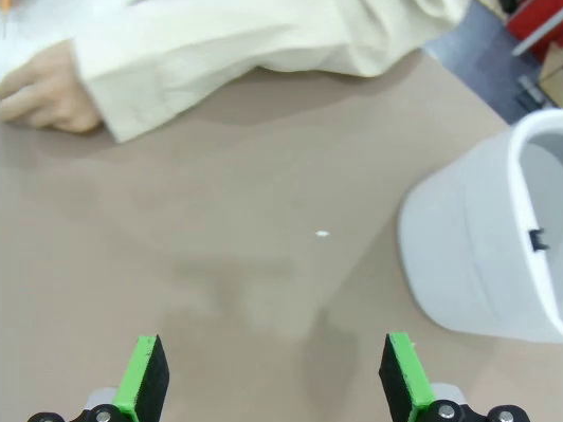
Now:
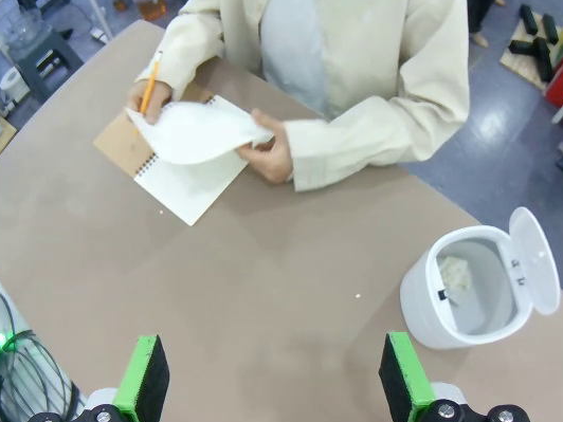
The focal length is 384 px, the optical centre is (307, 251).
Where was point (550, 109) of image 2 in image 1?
[511, 40]
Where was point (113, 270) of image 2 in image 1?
out of view
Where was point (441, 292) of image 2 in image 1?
[534, 235]
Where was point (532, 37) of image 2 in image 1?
out of view
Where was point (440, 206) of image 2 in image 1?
[455, 91]
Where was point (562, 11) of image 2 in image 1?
out of view
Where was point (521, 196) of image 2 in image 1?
hidden
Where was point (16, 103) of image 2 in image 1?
out of view
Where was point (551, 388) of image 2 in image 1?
out of view
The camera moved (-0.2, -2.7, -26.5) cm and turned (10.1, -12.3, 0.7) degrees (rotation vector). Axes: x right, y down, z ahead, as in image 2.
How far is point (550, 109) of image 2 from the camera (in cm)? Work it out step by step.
Same point in image 1: (511, 40)
Lens distortion: too large to triangulate
Depth ≈ 169.4 cm
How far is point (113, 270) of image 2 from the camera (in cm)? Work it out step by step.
Same point in image 1: out of view, so can't triangulate
Depth ≈ 54.8 cm
